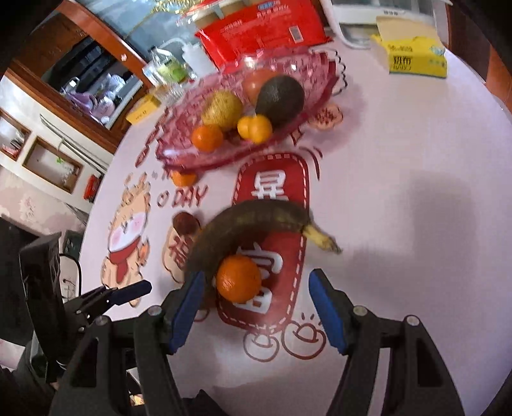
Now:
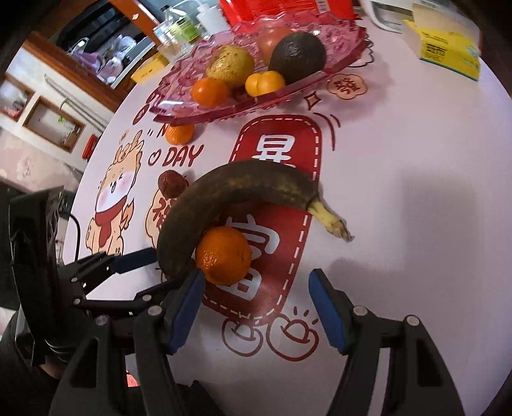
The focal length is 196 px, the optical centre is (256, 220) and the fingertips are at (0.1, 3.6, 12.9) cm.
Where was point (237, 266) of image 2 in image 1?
[250, 286]
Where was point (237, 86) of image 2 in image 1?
[229, 129]
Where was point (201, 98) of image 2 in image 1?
[201, 145]
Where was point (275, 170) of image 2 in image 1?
[273, 205]
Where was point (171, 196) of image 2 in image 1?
[184, 233]
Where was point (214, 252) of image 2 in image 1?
[229, 276]
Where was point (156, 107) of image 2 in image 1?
[162, 156]
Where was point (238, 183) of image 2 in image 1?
[245, 220]
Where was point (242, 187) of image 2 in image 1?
[248, 222]
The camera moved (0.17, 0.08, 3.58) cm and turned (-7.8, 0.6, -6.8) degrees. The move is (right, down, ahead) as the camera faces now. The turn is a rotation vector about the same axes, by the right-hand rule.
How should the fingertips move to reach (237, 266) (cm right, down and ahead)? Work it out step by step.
Match in image 1: (250, 286)
Lens distortion: too large to triangulate
Depth ≈ 13.4 cm
Right of the camera = (x - centre x) * depth / focal length = (237 - 256) * 13.4 / 196 = -1.3 cm
Down from the camera = (y - centre y) * depth / focal length = (266 - 220) * 13.4 / 196 = 3.1 cm
Offset = (right, down, depth) - fingertips = (-1.3, 3.1, 13.4) - (0.1, 3.6, 12.9) = (-1.4, -0.5, 0.5) cm
Would closing now pinch that exact spot? maybe
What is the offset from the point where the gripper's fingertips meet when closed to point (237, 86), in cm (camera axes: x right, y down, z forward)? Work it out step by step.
Match in image 1: (229, 129)
Lens distortion: too large to triangulate
Depth ≈ 21.7 cm
Right of the camera ≈ -2.6 cm
Down from the camera ≈ -17.9 cm
Offset = (right, down, depth) - fingertips = (-2.6, -17.9, 21.7) - (0.1, 3.6, 12.9) = (-2.7, -21.5, 8.8) cm
Would closing now pinch that exact spot? no
